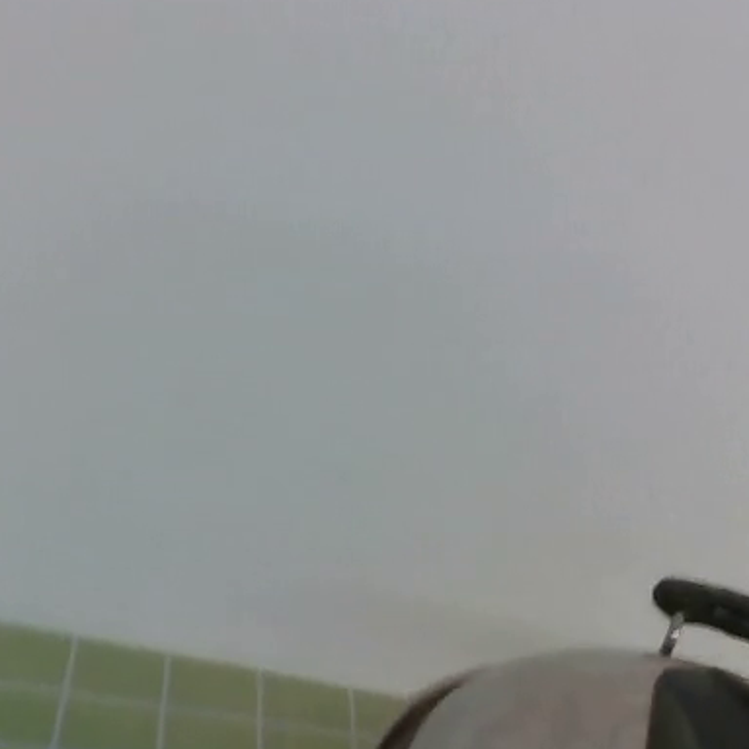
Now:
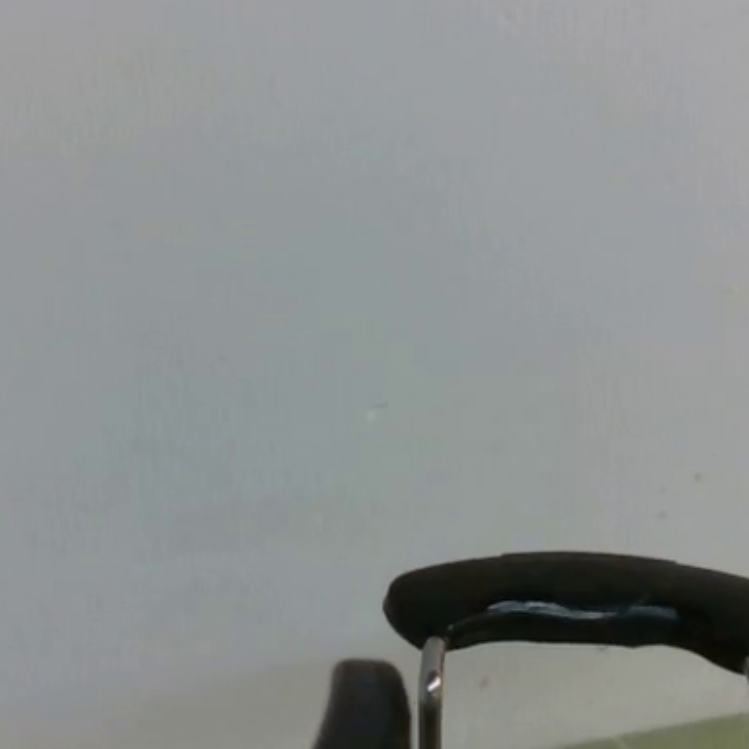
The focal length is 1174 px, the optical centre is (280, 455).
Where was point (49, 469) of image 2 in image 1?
[454, 444]
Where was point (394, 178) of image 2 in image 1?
[721, 346]
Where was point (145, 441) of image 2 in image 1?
[514, 446]
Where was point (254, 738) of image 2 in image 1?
[494, 649]
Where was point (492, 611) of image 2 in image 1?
[710, 600]
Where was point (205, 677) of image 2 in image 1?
[483, 600]
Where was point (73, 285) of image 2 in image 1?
[517, 348]
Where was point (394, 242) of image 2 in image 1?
[706, 381]
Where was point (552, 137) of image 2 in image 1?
out of view
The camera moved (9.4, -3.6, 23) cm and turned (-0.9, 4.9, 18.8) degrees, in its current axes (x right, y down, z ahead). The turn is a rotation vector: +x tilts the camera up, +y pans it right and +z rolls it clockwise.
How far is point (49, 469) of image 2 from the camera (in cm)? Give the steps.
Match in image 1: (454, 444)
Lens distortion: small
With the camera's turn undone = (454, 444) rotated by (0.9, -4.9, -18.8) degrees = (339, 387)
Disparity in x = 339 - 49 = 290 px
Pixels from centre = 339 - 280 = 59 px
Depth = (focal length * move right - pixels from centre * move ahead) / disparity = (1174 * 9.4 - 59 * 23) / 290 = (11035.6 - 1357) / 290 = 9678.6 / 290 = 33.4 cm
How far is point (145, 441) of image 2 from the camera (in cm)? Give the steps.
Match in image 1: (514, 446)
Lens distortion: small
With the camera's turn undone = (514, 446) rotated by (0.9, -4.9, -18.8) degrees = (395, 370)
Disparity in x = 395 - 145 = 250 px
Pixels from centre = 395 - 280 = 115 px
Depth = (focal length * move right - pixels from centre * move ahead) / disparity = (1174 * 9.4 - 115 * 23) / 250 = (11035.6 - 2645) / 250 = 8390.6 / 250 = 33.6 cm
